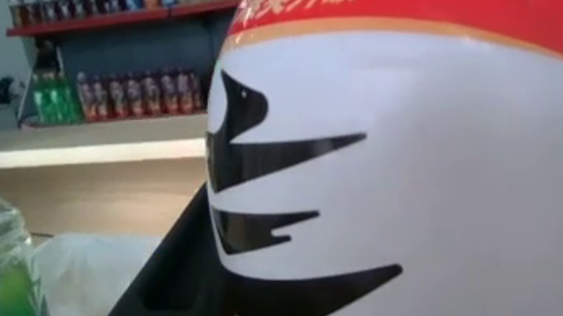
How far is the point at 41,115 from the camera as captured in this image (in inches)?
84.94

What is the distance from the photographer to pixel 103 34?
223.2 cm

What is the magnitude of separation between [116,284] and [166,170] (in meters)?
0.208

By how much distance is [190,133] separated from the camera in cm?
58.5

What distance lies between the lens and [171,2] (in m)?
2.031

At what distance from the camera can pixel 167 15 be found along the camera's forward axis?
79.03 inches

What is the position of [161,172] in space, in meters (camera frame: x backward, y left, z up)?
(-0.708, 0.147, -0.019)

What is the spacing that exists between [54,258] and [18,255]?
0.099 m

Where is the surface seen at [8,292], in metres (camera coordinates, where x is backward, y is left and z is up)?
(-0.399, 0.183, -0.093)

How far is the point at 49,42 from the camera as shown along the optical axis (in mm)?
2251

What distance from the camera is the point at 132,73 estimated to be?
215.9 centimetres

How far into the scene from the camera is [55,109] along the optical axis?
7.017 ft

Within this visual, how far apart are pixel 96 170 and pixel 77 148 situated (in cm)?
12.5

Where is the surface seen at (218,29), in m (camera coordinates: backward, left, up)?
(-2.145, 0.233, 0.494)

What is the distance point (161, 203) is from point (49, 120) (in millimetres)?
1602

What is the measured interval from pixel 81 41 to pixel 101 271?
192.5 cm

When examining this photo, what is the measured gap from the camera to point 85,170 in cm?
75.1
